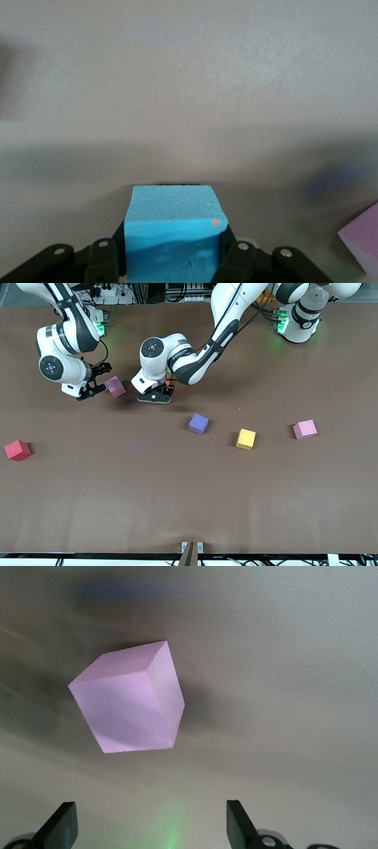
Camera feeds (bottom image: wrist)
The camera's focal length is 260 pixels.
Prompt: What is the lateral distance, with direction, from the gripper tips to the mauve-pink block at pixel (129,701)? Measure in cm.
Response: Left by 1.5 centimeters

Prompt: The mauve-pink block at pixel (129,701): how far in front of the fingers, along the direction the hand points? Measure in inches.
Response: 0.4 inches

